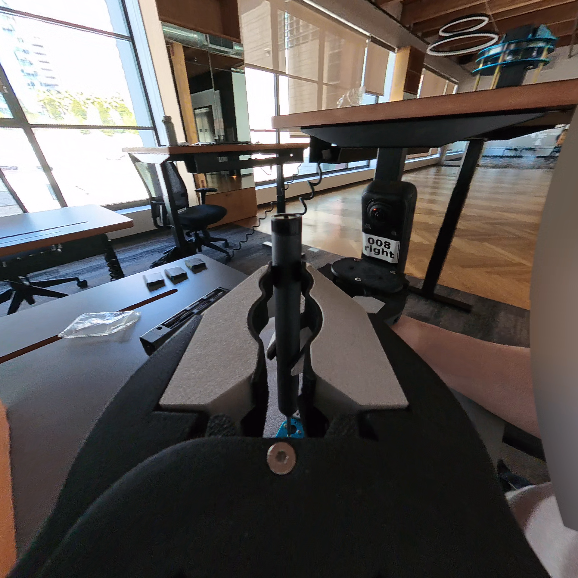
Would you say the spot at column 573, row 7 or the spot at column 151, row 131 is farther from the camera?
The spot at column 573, row 7.
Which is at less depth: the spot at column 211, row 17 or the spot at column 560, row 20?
The spot at column 211, row 17.
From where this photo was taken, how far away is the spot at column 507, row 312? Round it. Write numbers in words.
One hundred fifty-nine centimetres.
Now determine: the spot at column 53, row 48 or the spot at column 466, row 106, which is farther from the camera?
The spot at column 53, row 48.
